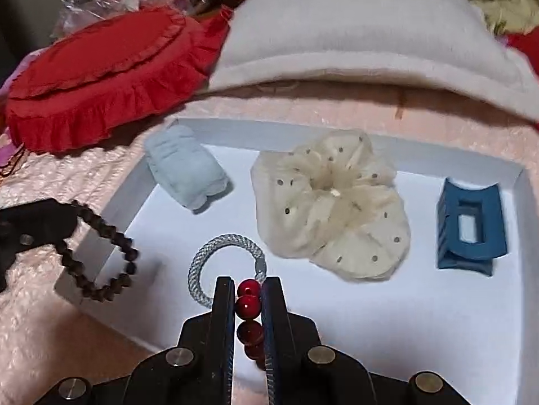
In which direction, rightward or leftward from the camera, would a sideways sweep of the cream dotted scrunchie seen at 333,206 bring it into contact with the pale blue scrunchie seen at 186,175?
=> Leftward.
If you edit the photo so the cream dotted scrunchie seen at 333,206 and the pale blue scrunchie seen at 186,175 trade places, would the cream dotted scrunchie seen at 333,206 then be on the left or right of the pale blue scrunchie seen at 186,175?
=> Left.
